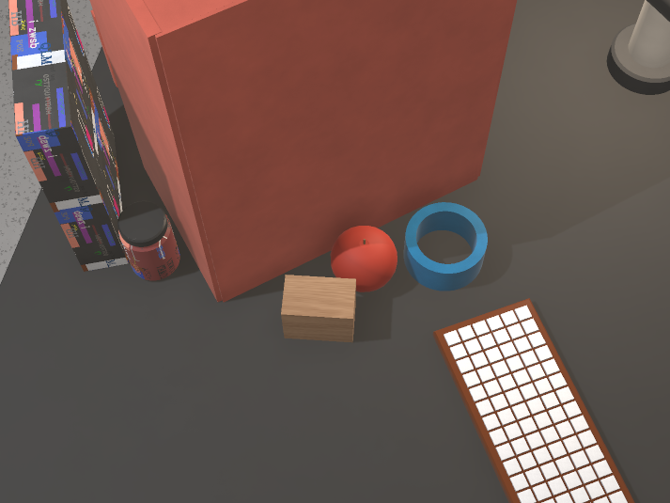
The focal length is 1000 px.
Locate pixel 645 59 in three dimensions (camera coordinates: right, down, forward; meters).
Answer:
(0.427, -0.264, 1.374)

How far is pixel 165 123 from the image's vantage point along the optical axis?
953 mm

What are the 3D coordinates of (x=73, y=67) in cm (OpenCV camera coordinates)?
(-29.1, -20.5, 111.3)

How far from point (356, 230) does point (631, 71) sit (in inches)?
18.54

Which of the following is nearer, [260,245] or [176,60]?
[176,60]

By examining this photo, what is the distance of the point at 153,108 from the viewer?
0.987 metres

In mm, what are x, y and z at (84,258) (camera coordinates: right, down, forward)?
(-315, 8, 1251)

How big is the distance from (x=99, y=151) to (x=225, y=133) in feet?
0.931

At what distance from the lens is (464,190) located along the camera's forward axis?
4.372ft

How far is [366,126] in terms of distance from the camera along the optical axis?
1.093 metres

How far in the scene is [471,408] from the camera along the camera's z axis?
3.839 feet

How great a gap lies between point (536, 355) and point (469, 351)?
0.081m

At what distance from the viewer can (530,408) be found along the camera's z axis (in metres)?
1.166

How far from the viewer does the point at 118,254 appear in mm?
1259

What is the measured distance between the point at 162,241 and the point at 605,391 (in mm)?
563

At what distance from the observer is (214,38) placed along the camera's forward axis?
0.856m

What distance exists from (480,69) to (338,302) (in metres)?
0.314

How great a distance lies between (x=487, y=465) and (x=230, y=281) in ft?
1.237

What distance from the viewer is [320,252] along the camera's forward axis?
4.202 feet
